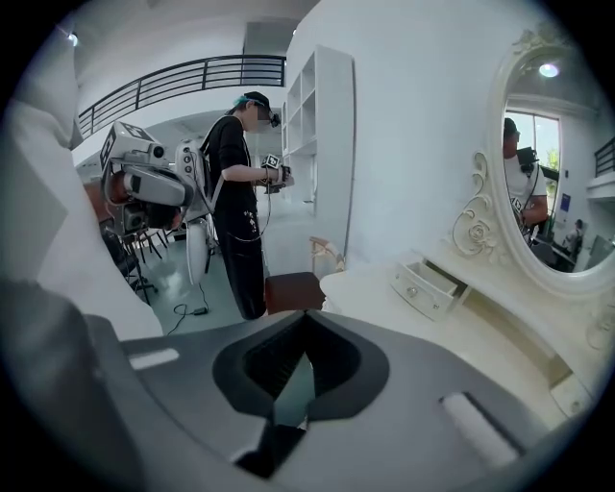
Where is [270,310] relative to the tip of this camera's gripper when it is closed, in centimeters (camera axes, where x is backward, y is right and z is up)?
(-67.3, -20.9, -33.2)

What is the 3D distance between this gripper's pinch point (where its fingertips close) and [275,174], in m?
0.748

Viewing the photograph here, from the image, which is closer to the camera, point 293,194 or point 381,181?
point 381,181

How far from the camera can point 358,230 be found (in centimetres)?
97.0

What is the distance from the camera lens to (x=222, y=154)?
591 millimetres

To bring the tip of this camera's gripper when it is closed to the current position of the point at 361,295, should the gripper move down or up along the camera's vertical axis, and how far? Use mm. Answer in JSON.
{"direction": "down", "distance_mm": 91}

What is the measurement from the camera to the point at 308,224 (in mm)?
946

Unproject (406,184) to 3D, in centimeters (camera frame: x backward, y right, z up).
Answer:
(-56.5, 45.5, 27.7)

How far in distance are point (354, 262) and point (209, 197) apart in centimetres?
106.0

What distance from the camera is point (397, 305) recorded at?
0.339m

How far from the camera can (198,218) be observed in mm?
732

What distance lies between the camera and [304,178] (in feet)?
4.915

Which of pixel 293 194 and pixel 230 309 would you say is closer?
pixel 230 309

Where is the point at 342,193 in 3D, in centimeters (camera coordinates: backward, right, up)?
(-93.4, 23.3, 34.0)

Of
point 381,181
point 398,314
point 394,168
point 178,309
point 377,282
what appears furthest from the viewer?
point 178,309

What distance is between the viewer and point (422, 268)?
39.9 centimetres

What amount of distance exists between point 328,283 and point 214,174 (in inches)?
30.85

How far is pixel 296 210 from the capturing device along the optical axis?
1.212 m

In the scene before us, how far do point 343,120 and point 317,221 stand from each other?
2.214 feet

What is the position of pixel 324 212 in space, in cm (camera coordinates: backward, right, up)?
(-94.8, 10.8, 20.8)

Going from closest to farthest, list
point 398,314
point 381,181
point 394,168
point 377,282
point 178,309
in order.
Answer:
point 398,314 → point 377,282 → point 394,168 → point 381,181 → point 178,309

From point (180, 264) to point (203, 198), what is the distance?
1.868 metres

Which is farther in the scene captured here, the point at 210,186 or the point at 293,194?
the point at 293,194

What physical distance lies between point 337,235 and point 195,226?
94.1 centimetres

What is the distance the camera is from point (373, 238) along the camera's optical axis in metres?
0.850

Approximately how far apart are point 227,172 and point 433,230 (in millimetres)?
961

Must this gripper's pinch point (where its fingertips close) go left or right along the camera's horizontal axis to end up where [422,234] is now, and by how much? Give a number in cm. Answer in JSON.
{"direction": "right", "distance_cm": 51.0}
